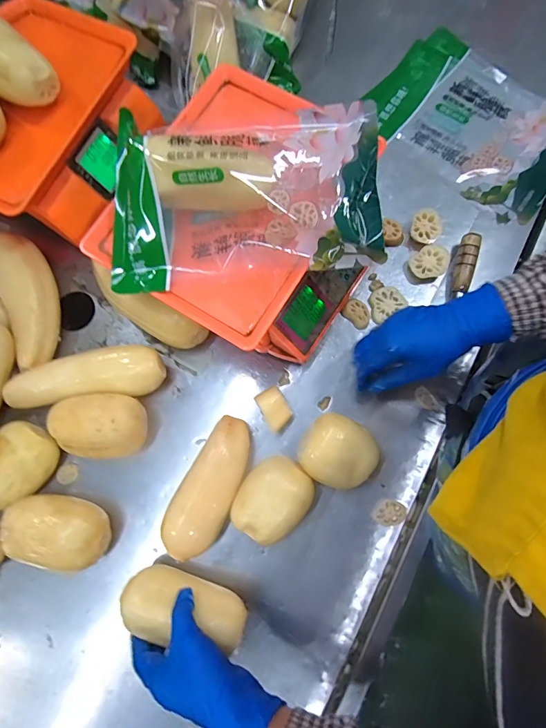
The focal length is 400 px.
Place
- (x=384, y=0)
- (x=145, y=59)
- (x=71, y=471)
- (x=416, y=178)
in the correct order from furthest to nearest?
(x=384, y=0), (x=145, y=59), (x=416, y=178), (x=71, y=471)

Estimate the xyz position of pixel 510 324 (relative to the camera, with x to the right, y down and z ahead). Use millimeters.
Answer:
(222, -37, 370)

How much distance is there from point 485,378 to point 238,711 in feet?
1.260

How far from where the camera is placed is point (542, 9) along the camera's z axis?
640mm

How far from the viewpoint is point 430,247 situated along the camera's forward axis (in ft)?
1.766

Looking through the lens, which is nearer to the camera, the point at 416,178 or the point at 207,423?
the point at 207,423

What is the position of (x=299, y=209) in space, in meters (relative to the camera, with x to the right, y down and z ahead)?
(0.025, -0.147, 0.378)

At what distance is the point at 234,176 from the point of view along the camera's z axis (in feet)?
1.257

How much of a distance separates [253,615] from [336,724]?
15.5cm

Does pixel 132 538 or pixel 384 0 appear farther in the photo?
pixel 384 0

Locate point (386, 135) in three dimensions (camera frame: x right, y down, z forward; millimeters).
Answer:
(177, -355, 615)

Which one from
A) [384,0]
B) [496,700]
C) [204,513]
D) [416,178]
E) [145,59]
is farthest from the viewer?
[384,0]

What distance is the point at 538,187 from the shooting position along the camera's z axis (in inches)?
21.68

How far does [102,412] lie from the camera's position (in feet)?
1.515

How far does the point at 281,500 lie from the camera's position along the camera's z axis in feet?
1.453

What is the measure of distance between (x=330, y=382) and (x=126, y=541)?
32.7 centimetres

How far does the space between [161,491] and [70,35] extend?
60.8cm

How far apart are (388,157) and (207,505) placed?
1.796 ft

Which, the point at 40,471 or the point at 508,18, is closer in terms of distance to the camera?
the point at 40,471

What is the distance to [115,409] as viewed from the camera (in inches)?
18.24

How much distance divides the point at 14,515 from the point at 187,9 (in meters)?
0.703

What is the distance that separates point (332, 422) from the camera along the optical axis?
45.1cm

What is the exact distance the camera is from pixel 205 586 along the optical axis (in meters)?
0.443
